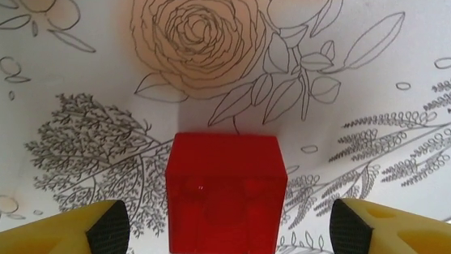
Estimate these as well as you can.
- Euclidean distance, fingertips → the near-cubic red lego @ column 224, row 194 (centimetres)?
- The gap is 1.3 centimetres.
